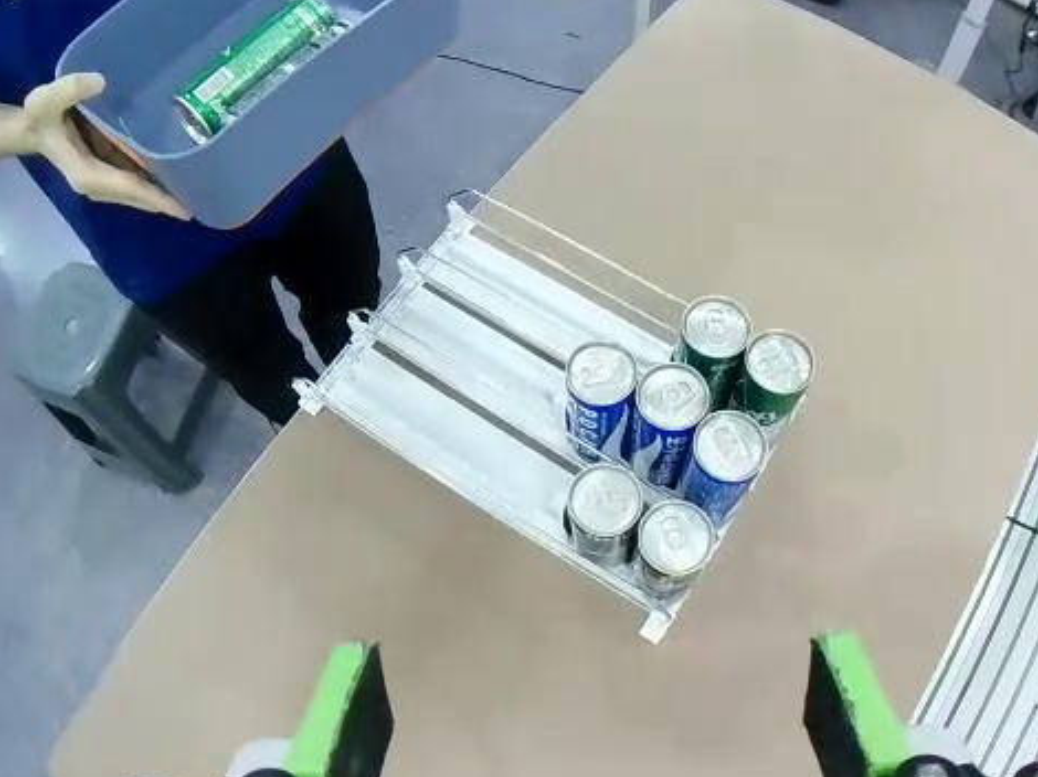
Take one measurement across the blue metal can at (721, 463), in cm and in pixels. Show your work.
Real size: about 4.6 cm
Edge pixels: (694, 445), (751, 483)
Apparent size = sqrt((751 - 694)^2 + (483 - 445)^2) = 69 px
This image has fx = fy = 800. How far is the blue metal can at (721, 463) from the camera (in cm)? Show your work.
Depth = focal length * real size / apparent size = 800 * 4.6 / 69 = 53.3 cm
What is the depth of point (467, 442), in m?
0.68
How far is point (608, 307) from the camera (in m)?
0.74
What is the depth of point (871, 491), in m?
0.67
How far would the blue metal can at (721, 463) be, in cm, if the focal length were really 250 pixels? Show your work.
Depth = focal length * real size / apparent size = 250 * 4.6 / 69 = 16.7 cm
